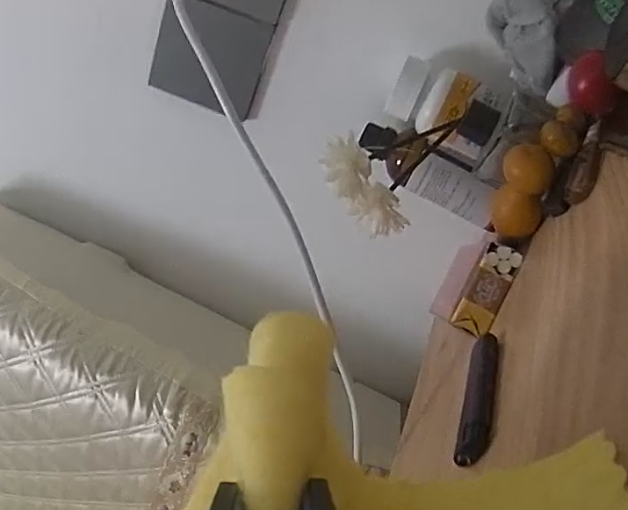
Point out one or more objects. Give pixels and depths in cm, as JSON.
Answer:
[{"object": "yellow cloth", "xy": [276, 427], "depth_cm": 13.3}]

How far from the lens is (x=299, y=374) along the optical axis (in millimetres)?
150

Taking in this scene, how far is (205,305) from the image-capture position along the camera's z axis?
0.617 m

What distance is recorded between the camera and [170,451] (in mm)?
538

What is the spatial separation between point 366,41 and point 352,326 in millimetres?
255

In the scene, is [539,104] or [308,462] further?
[539,104]

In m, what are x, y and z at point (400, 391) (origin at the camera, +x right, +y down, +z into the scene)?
(0.081, 0.125, 0.600)

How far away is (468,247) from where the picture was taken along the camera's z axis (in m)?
0.404

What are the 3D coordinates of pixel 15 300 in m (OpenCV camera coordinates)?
(-0.265, 0.036, 0.544)

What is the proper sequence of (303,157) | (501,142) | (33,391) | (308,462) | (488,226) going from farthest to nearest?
1. (33,391)
2. (303,157)
3. (488,226)
4. (501,142)
5. (308,462)

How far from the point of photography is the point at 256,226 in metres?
0.551

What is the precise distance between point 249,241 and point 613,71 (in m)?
0.370

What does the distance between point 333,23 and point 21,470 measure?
579 mm

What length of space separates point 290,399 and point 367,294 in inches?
16.49

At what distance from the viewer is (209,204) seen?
1.812ft

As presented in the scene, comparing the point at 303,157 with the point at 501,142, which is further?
the point at 303,157

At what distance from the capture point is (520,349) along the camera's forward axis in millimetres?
282

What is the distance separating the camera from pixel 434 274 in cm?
52.3
